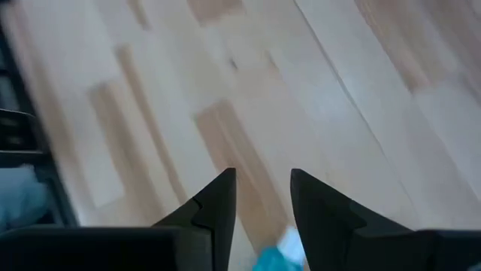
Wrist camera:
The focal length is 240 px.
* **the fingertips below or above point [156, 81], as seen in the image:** Below.
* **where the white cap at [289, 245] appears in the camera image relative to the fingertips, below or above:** Below.
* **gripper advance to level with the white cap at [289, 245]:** 6.2 cm.
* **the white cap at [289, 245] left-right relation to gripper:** Right.
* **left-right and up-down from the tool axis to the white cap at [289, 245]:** 3.0 cm right, then 10.0 cm down.
